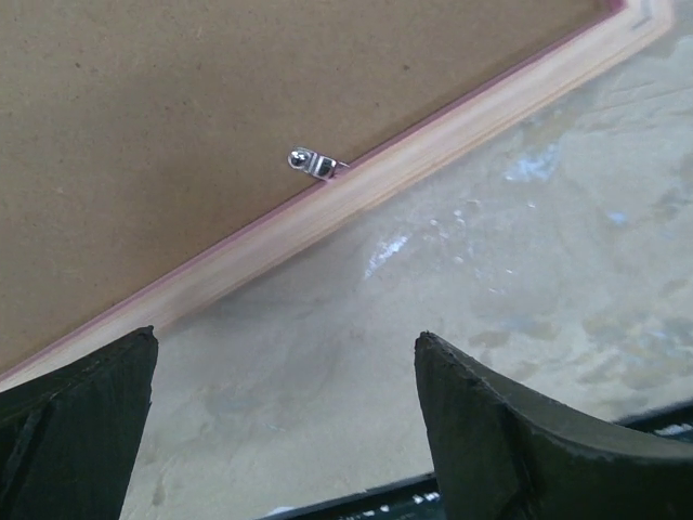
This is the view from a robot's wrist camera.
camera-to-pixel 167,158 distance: 5.9 in
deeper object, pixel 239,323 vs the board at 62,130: Pixel 239,323
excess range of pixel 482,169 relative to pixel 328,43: 1.4 in
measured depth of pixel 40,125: 5.5 in
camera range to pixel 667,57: 7.3 in
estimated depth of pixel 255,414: 7.9 in
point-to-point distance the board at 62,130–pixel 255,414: 5.3 in
